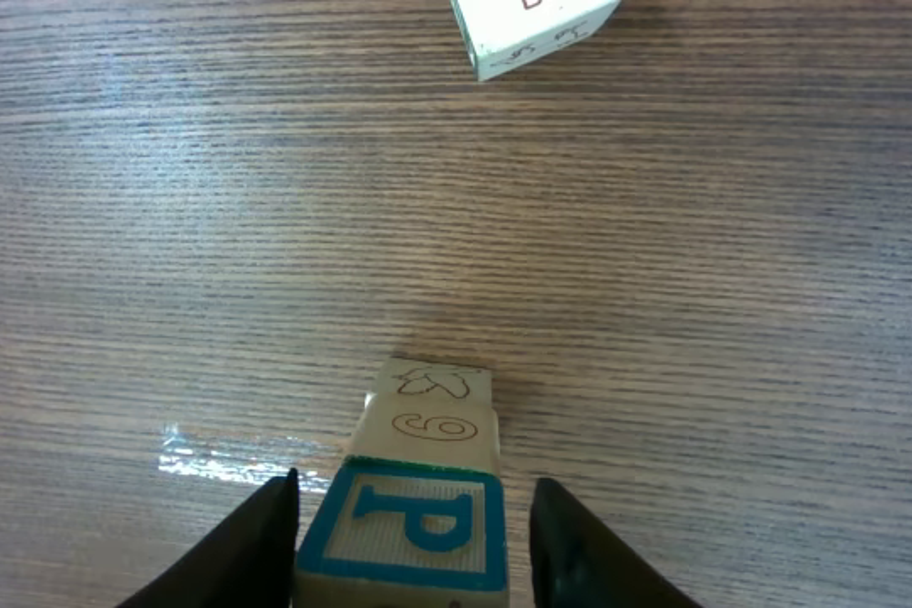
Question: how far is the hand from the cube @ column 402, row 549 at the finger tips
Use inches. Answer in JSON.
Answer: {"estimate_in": 0.6}

